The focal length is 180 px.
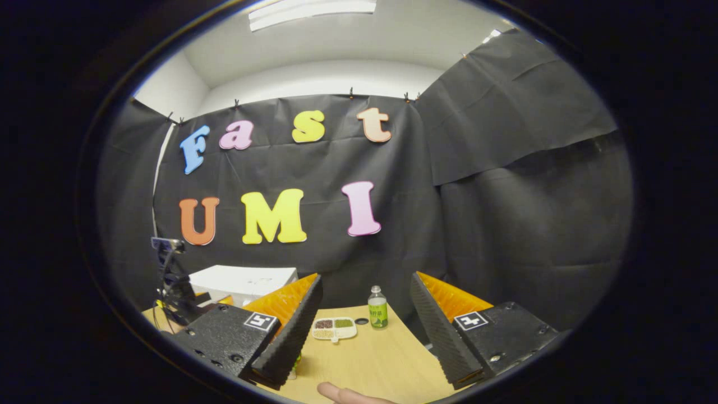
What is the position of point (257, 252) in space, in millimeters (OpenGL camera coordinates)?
(-524, -275, -795)

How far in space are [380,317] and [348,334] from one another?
0.456 ft

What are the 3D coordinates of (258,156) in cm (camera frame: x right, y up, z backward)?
(-56.6, 31.5, -86.7)

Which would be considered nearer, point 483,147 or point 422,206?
point 483,147

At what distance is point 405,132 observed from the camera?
3.313 ft

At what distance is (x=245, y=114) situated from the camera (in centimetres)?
85.3

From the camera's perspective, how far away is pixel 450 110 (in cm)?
75.3

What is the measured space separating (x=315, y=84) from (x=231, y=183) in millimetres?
975

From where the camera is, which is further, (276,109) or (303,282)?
(276,109)

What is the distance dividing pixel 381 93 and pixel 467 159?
86.0 cm

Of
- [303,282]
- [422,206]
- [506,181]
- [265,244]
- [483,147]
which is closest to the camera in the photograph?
[303,282]

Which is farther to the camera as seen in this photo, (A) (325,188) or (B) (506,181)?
(A) (325,188)

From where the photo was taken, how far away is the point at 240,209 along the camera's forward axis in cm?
80.7

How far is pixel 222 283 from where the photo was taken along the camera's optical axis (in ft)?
1.414

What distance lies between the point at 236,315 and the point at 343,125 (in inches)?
43.34

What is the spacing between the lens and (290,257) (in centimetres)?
82.5

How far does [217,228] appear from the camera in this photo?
0.748 metres

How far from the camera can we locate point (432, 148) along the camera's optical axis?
0.968 meters

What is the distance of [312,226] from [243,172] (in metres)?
0.530

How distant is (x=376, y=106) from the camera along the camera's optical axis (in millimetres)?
1027

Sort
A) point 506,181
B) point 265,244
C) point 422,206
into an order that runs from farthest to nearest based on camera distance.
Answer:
point 422,206, point 265,244, point 506,181

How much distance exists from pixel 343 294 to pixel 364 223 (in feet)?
1.487

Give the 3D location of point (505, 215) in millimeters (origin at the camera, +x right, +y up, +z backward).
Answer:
(571, -46, -530)
